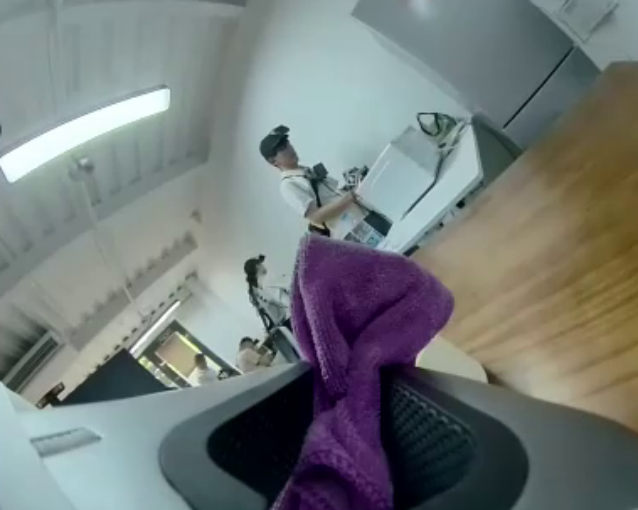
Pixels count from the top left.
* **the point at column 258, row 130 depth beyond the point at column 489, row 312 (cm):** 210.1
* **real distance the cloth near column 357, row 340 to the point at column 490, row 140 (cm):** 159.2
